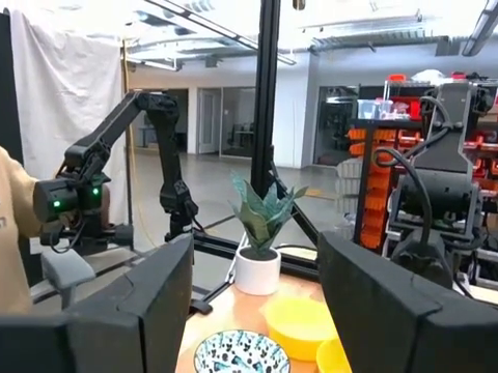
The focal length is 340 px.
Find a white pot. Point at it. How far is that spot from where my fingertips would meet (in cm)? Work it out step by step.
Where the fingertips would meet: pixel (252, 246), depth ≈ 10.9 cm
White pot: pixel (256, 273), depth ≈ 68.7 cm
Forward = object depth − fingertip depth = 68.7 − 10.9 = 57.8 cm
Right of the fingertips ≈ 6.4 cm
Down from the fingertips ≈ 15.3 cm
Distance = √(forward² + right² + down²) = √(57.8² + 6.4² + 15.3²) = 60.1 cm
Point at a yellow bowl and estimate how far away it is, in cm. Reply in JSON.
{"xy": [298, 317], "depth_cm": 57.1}
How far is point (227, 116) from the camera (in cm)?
558.9
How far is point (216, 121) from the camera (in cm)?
566.6
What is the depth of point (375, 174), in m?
2.705
